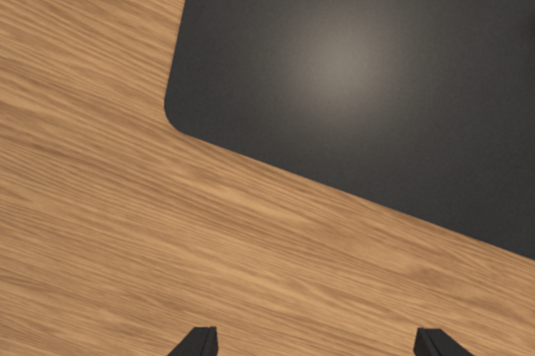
Estimate the straight-line distance from the gripper tips to the spot at [146, 199].
1) 0.154 metres
2) 0.104 metres
=> 1)
how far ahead along the gripper direction is the spot at [118, 56]
1) 0.237 metres
2) 0.116 metres
=> 2)
left or right of the gripper, the spot at [118, 56]?
1) right
2) left
=> 2)
on the wrist cam picture how far up or down is the spot at [118, 56] from where the fingers aim
1) 0.084 metres down
2) 0.084 metres up
=> 2)
